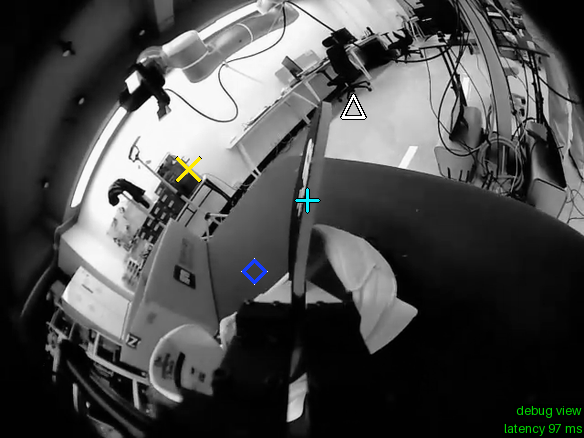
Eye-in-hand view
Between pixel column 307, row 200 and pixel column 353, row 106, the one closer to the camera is pixel column 307, row 200.
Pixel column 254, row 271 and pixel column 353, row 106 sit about 9.3 ft from each other.
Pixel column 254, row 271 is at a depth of 1.1 ft.
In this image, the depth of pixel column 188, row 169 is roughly 7.4 ft.
